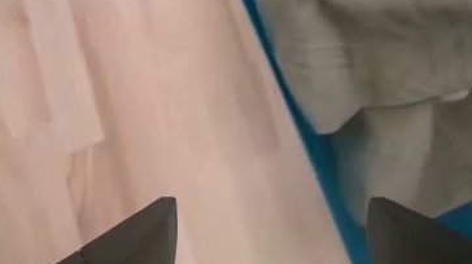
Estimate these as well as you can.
lateral gap to the beige hat at (449, 49) (mm): 98 to the right
fingertip plane to the beige hat at (449, 49) (mm): 121
EE-frame vertical error the beige hat at (449, 49) (mm): 26 up
